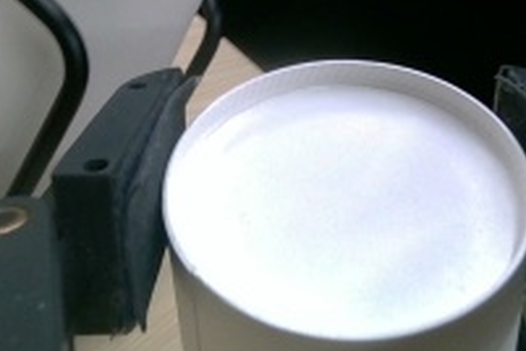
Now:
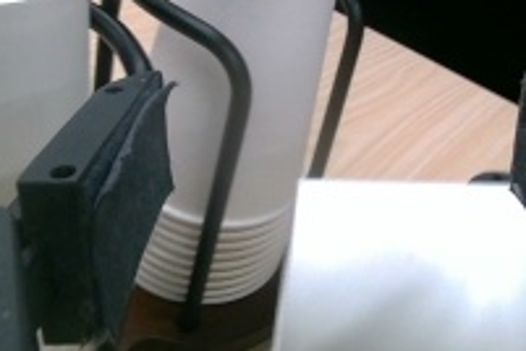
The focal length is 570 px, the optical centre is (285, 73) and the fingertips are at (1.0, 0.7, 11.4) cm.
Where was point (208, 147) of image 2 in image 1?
[21, 131]
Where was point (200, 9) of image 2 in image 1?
out of view
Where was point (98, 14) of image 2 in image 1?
out of view
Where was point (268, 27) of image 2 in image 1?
[120, 19]
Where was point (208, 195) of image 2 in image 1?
[14, 175]
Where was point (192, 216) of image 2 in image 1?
out of view
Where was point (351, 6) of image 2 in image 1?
[213, 16]
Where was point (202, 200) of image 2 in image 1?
[0, 185]
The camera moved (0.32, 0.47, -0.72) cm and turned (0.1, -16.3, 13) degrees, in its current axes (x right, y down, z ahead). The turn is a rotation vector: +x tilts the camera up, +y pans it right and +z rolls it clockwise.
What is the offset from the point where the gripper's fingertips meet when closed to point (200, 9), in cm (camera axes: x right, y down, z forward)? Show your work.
Same point in image 1: out of view, so can't triangulate
Estimated depth ~ 17.6 cm
Right of the camera = (x - centre x) * depth / focal length = (200 - 285) * 17.6 / 570 = -2.6 cm
Down from the camera = (y - centre y) * depth / focal length = (9 - 73) * 17.6 / 570 = -2.0 cm
Offset = (right, down, depth) - fingertips = (-2.6, -2.0, 17.6) - (1.0, 0.7, 11.4) = (-3.6, -2.7, 6.2) cm
Between the fingers? no
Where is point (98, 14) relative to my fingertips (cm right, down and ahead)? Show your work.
Same point in image 1: out of view, so can't triangulate
Estimated depth ~ 14.9 cm
Right of the camera = (x - centre x) * depth / focal length = (98 - 285) * 14.9 / 570 = -4.9 cm
Down from the camera = (y - centre y) * depth / focal length = (14 - 73) * 14.9 / 570 = -1.5 cm
Offset = (right, down, depth) - fingertips = (-4.9, -1.5, 14.9) - (1.0, 0.7, 11.4) = (-5.9, -2.2, 3.5) cm
Between the fingers? no
